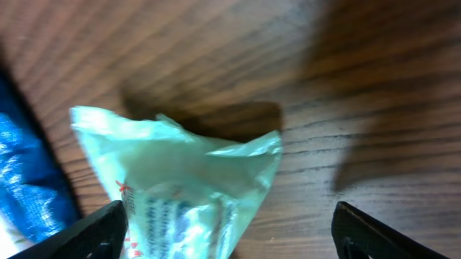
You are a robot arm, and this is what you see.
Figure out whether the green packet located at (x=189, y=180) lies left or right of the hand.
left
